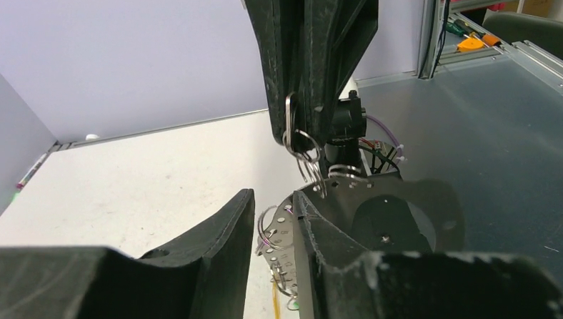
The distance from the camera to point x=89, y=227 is 59.6 centimeters.
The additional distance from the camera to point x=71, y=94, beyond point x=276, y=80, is 69.6 centimeters.
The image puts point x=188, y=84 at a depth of 81.1 centimeters.
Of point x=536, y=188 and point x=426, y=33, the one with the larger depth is point x=426, y=33.
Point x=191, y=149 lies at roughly 72.6 centimeters from the camera.
